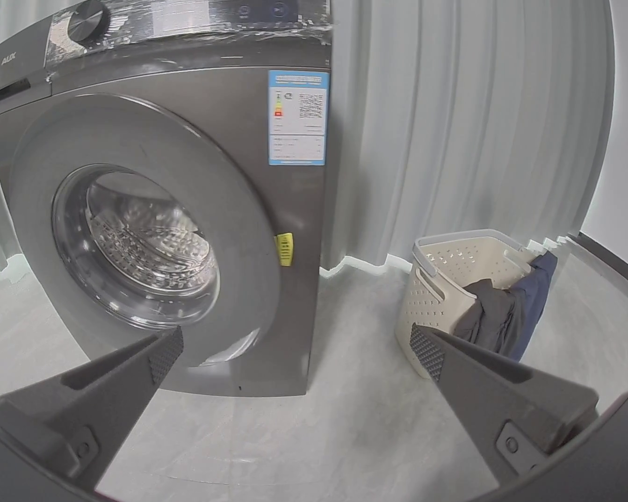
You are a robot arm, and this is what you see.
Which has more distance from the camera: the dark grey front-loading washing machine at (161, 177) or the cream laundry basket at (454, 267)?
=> cream laundry basket
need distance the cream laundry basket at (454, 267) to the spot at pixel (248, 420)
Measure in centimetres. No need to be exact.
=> 75
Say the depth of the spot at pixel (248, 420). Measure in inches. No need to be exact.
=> 21
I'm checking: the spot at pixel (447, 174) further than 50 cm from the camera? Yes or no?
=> yes
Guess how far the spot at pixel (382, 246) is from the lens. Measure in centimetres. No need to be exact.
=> 106
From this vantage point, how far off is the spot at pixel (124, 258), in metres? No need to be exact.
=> 0.40
